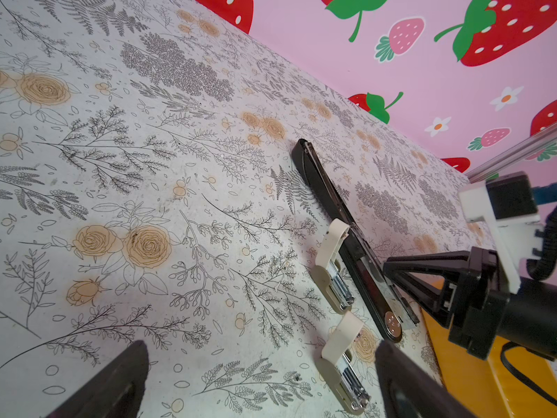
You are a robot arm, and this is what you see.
The camera is separated from the surface at (518,279) by 21.1cm.
From the viewpoint of this photo, the surface at (339,59) is 57.5cm away.
The distance separating the surface at (173,184) and the surface at (130,210) is roughly 5.2cm.
The picture puts the surface at (130,210) at a depth of 21.2cm.
